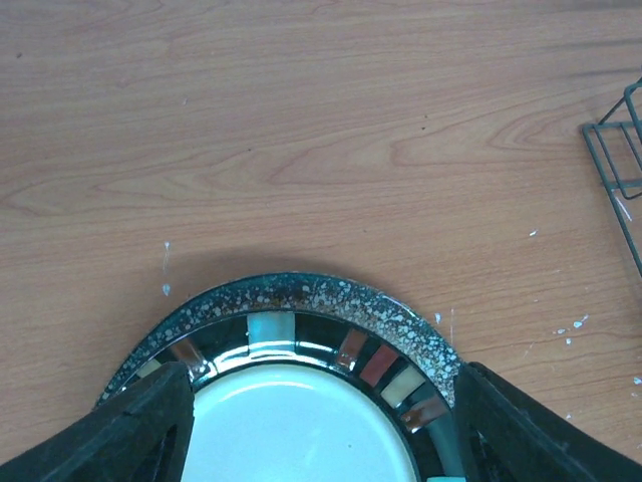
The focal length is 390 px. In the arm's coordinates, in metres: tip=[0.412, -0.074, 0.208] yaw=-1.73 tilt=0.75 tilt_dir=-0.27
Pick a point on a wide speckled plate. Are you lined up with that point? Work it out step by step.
Wide speckled plate: at (322, 382)
Spot straight below the gripper: (297, 376)
Offset right in the picture ≈ 0.015 m
Offset up in the picture ≈ -0.003 m
Picture right, in the arm's axes = (cos(yaw), sin(yaw)) = (cos(-1.73), sin(-1.73)) = (-0.159, -0.987)
Picture up, in the arm's axes = (-sin(yaw), cos(yaw)) = (0.987, -0.159)
Move = offset right · picture right + offset up · picture up = 0.015 · (-0.159, -0.987) + (-0.003) · (0.987, -0.159) = (-0.005, -0.014) m
New position = tip + move = (0.412, -0.074) + (-0.005, -0.014) = (0.407, -0.088) m
Length of the move = √((-0.005)² + (-0.014)²) = 0.015 m
Lined up (within 0.02 m)? 0.015 < 0.02, so yes
